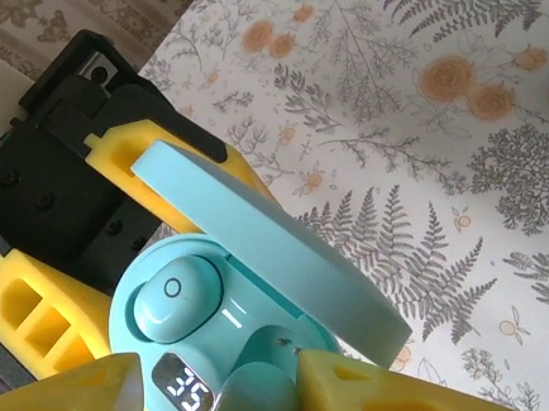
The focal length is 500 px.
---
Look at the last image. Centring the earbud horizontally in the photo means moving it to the right.
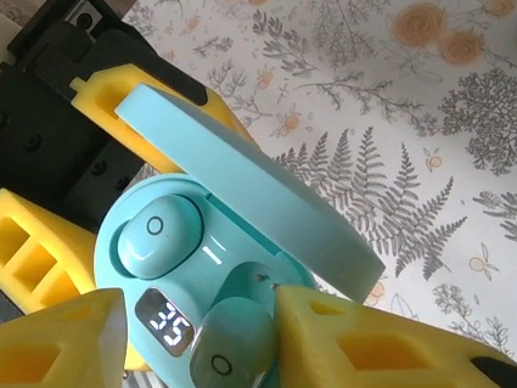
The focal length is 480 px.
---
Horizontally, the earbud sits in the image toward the left.
